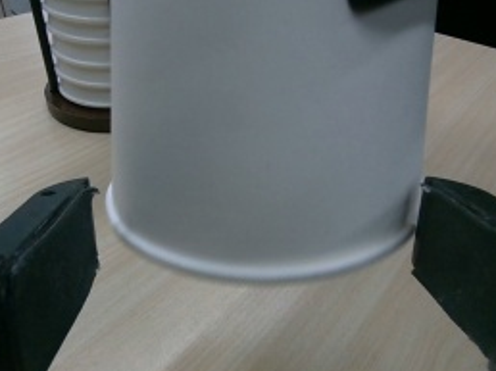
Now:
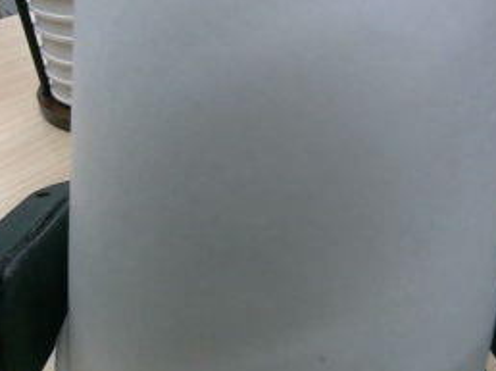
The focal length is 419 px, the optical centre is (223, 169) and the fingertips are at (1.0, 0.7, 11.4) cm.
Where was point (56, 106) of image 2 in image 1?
[63, 103]
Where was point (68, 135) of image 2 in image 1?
[74, 132]
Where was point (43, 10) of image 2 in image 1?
[56, 10]
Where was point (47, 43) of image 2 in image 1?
[58, 42]
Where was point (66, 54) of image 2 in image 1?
[78, 54]
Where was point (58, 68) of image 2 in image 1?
[67, 66]
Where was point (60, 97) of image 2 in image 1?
[68, 94]
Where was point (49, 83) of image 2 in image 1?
[57, 81]
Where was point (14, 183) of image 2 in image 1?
[21, 176]
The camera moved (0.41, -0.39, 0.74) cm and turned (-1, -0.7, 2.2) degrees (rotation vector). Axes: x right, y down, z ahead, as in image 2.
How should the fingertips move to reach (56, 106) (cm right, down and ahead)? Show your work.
In image 1: (63, 103)
Lens distortion: small
Without the rotation = (63, 103) rotated by (1, 0.7, -2.2) degrees = (66, 102)
Shift in x = 66 - 56 = 10 px
Pixels from centre = 66 - 223 = -157 px
Depth = (focal length · move right - pixels from centre · move ahead) / shift = (419 · 0.41 - (-157) · 0.74) / 10 = (171.79 - (-116.18)) / 10 = 287.97 / 10 = 28.8 cm
Right of the camera = (x - centre x) · depth / focal length = (56 - 223) · 28.8 / 419 = -11.5 cm
Down from the camera = (y - centre y) · depth / focal length = (106 - 169) · 28.8 / 419 = -4.3 cm
Offset = (right, down, depth) - fingertips = (-11.5, -4.3, 28.8) - (1.0, 0.7, 11.4) = (-12.5, -5.0, 17.4) cm
Between the fingers? no
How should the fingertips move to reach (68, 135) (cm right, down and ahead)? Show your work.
In image 1: (74, 132)
Lens distortion: small
Without the rotation = (74, 132) rotated by (1, 0.7, -2.2) degrees = (78, 130)
Shift in x = 78 - 68 = 10 px
Pixels from centre = 78 - 223 = -145 px
Depth = (focal length · move right - pixels from centre · move ahead) / shift = (419 · 0.41 - (-145) · 0.74) / 10 = (171.79 - (-107.3)) / 10 = 279.09 / 10 = 27.9 cm
Right of the camera = (x - centre x) · depth / focal length = (68 - 223) · 27.9 / 419 = -10.3 cm
Down from the camera = (y - centre y) · depth / focal length = (135 - 169) · 27.9 / 419 = -2.3 cm
Offset = (right, down, depth) - fingertips = (-10.3, -2.3, 27.9) - (1.0, 0.7, 11.4) = (-11.3, -3.0, 16.5) cm
Between the fingers? no
